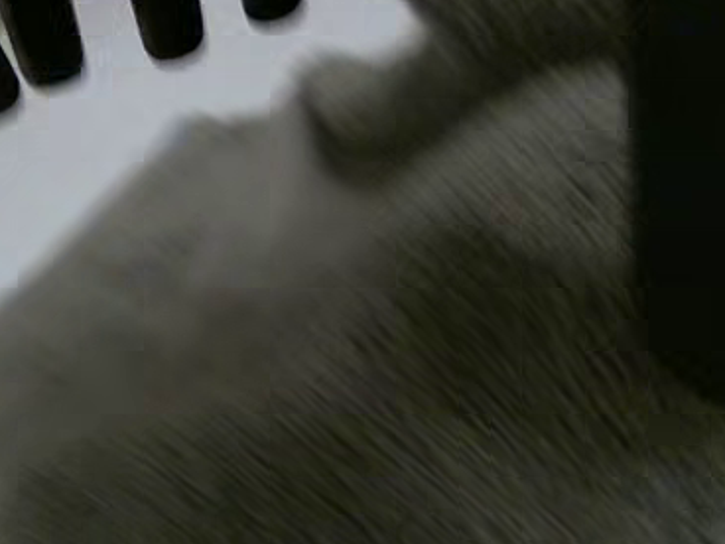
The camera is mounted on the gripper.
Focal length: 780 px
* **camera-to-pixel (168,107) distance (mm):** 382
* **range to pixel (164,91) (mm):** 401
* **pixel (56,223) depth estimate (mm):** 323
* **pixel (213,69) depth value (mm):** 403
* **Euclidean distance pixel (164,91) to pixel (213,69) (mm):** 29
